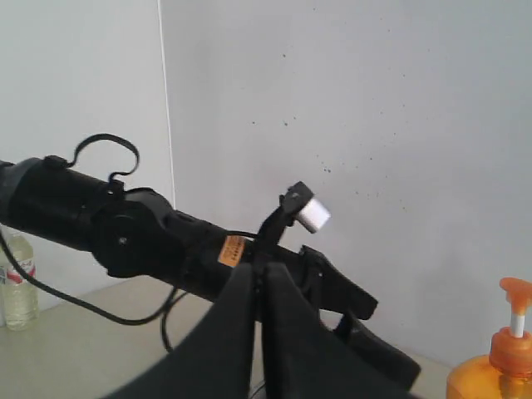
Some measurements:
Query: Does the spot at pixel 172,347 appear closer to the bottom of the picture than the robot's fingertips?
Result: yes
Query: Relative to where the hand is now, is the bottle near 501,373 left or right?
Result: right
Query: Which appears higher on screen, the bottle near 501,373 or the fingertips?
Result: the fingertips
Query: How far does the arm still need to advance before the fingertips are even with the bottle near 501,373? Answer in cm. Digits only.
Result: 16.6
